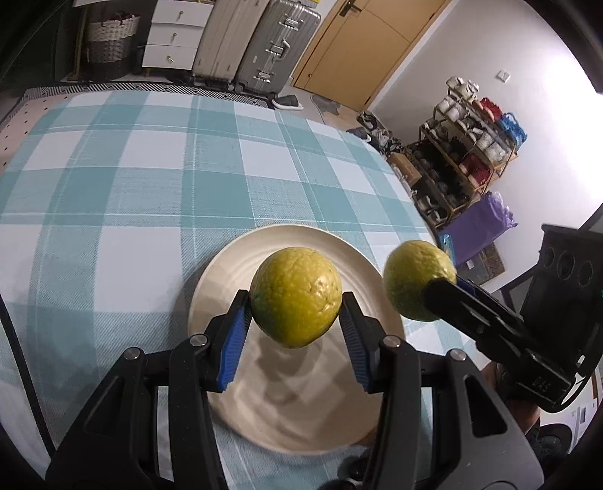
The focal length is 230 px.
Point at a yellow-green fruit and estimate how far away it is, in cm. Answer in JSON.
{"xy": [296, 296], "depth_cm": 10.0}
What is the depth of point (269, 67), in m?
1.19
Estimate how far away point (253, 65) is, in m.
1.16
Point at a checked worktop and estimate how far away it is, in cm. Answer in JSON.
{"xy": [124, 188], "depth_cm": 17.9}
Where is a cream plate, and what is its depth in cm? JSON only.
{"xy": [225, 271], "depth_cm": 17.2}
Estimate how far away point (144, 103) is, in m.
0.25
